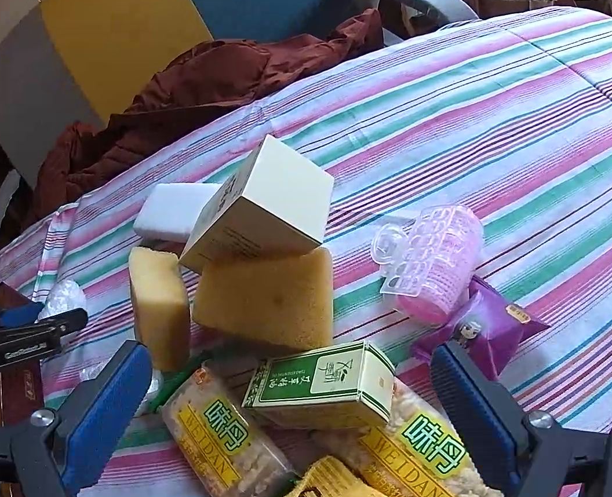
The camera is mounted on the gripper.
distance camera to pixel (63, 0) (millimetres)	592
pixel (294, 213) or pixel (128, 122) farther away	pixel (128, 122)
pixel (327, 468) depth estimate (millimetres)	147
straight-line distance pixel (244, 120) to pixel (212, 481) (millimetres)	355
camera-nearest of pixel (212, 481) and pixel (474, 23)	pixel (212, 481)
depth to pixel (244, 120) (millimetres)	385
pixel (327, 468) distance from pixel (294, 213) (millimetres)	129
